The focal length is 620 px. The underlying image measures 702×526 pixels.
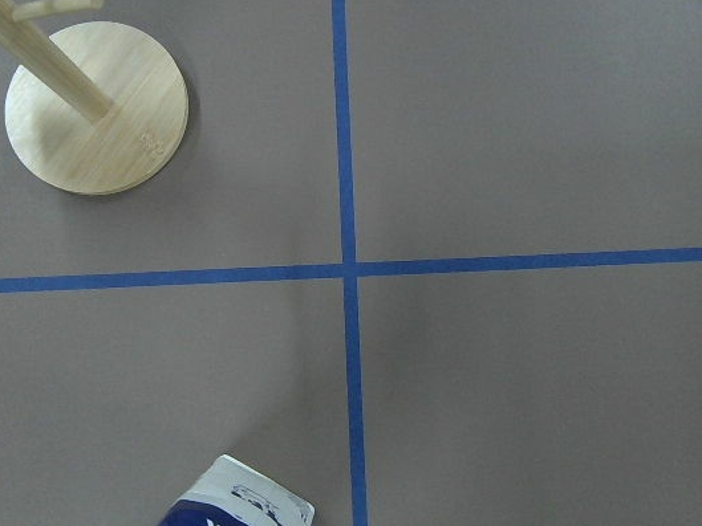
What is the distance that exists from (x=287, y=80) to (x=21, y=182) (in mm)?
203

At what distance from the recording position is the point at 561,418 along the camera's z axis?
1.414 feet

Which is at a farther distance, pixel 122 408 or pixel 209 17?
pixel 209 17

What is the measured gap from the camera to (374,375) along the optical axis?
43.2 cm

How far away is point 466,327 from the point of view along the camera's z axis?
1.434 ft

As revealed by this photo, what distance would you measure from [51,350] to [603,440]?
0.388 m

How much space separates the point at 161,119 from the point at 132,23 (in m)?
0.085

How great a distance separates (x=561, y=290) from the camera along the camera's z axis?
441 mm

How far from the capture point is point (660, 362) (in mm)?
436

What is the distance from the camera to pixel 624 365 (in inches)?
17.16

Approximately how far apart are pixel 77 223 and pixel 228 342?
137 mm

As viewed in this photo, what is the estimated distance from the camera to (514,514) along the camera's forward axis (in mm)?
423

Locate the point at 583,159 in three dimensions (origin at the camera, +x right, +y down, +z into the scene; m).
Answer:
(0.172, -0.077, 0.452)

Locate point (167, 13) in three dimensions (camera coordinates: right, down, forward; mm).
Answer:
(-136, -186, 459)

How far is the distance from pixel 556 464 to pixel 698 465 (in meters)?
0.101

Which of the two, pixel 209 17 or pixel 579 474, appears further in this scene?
pixel 209 17

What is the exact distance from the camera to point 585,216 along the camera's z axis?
447 mm

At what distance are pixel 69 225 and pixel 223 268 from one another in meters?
0.113

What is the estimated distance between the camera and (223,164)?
1.467 ft

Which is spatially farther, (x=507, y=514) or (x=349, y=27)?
(x=349, y=27)

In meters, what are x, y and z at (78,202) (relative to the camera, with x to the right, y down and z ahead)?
(-0.193, -0.043, 0.442)
